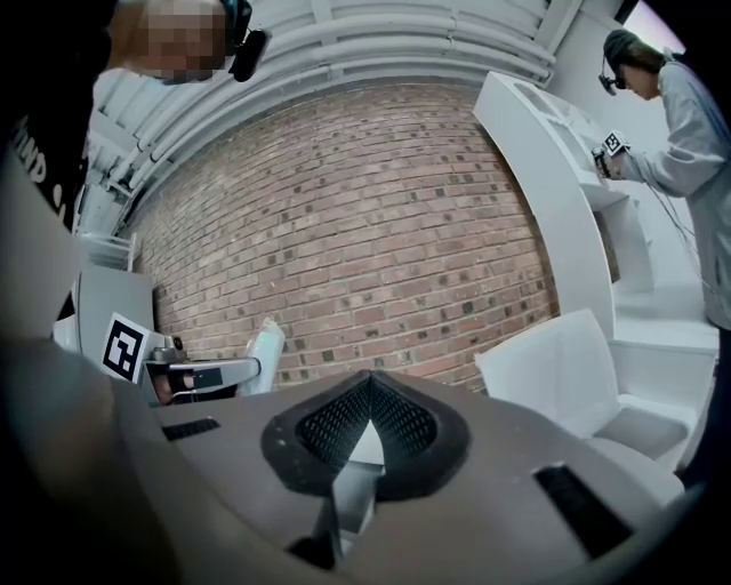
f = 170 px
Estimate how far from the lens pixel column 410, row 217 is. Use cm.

62

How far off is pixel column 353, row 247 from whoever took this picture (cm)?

63

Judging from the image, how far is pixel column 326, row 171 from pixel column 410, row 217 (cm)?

43

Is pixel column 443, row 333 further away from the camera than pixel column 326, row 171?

No.

